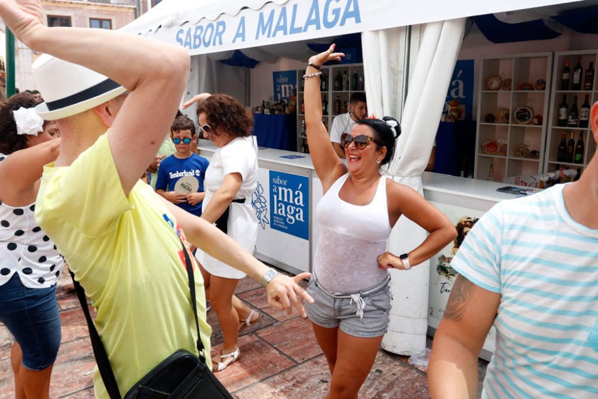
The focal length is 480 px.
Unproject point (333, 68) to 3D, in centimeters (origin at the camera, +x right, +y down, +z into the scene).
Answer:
(68, -253, 932)

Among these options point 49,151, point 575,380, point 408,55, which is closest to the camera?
point 575,380

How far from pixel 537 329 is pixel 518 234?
0.23 meters

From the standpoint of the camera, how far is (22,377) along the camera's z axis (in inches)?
104

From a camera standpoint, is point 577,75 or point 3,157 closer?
point 3,157

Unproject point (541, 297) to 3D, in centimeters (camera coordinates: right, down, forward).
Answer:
(59, 24, 117)

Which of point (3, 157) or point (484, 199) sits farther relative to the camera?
point (484, 199)

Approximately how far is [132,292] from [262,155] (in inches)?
176

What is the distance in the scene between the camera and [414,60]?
3.36 m

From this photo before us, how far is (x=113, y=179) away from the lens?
1.12m

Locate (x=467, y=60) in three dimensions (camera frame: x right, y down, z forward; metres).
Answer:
(2.64, -2.17, 7.53)

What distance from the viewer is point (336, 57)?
2783 millimetres

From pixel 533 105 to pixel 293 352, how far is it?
5.23 meters

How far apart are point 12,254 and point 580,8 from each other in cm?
512

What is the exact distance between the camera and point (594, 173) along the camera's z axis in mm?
1108

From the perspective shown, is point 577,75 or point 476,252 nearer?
point 476,252

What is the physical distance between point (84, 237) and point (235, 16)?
3.91 m

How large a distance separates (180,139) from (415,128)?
2.03m

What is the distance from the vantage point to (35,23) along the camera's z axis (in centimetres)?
111

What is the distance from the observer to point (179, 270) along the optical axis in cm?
140

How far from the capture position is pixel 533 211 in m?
1.22

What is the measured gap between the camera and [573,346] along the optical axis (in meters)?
1.14

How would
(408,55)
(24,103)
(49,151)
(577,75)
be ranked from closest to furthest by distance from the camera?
(49,151), (24,103), (408,55), (577,75)
